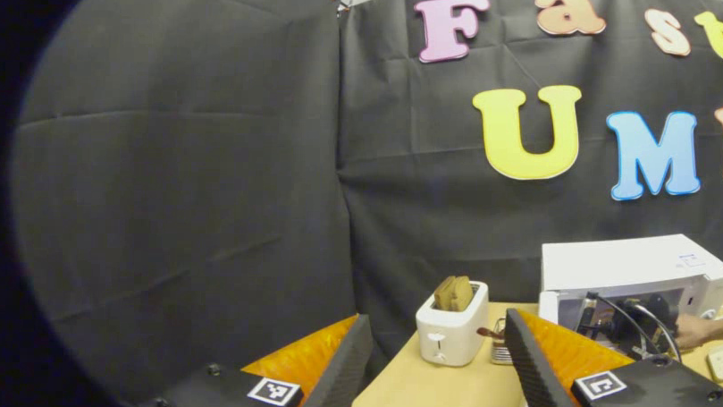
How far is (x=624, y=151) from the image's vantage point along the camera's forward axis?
57.7cm

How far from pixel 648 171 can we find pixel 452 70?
2.542 ft

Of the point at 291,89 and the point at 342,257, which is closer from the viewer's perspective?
the point at 291,89

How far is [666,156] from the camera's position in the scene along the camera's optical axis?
486 millimetres

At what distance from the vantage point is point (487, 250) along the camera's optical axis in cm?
83.1

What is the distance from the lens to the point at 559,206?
709 mm

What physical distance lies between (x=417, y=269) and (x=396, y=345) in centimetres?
49.1

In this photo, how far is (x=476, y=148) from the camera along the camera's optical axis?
0.820m

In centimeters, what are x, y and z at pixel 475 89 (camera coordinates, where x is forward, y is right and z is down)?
(81.3, 35.9, -42.7)

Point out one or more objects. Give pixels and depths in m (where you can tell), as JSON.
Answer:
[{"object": "white toaster", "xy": [448, 331], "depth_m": 0.518}, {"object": "white microwave", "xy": [631, 268], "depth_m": 0.363}, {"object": "small rack", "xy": [499, 348]}]

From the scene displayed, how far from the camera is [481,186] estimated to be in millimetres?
822

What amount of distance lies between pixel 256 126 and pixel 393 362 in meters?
0.803

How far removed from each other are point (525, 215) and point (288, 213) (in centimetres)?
72.5

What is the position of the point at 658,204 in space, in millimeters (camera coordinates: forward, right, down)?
(525, 903, 23)

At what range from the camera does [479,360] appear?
21.76 inches

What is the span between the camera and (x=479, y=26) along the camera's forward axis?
78.3cm

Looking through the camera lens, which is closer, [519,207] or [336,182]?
[519,207]
